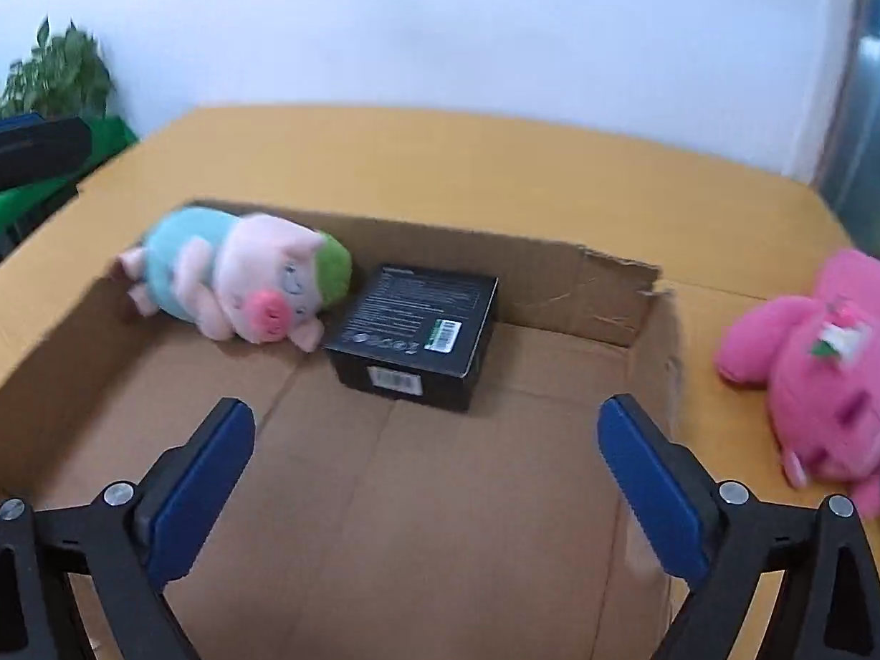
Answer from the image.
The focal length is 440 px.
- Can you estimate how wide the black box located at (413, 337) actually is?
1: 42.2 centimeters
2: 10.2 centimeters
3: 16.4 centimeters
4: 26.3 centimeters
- 2: 10.2 centimeters
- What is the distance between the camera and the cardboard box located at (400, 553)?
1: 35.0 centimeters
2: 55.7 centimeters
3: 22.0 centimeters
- 3: 22.0 centimeters
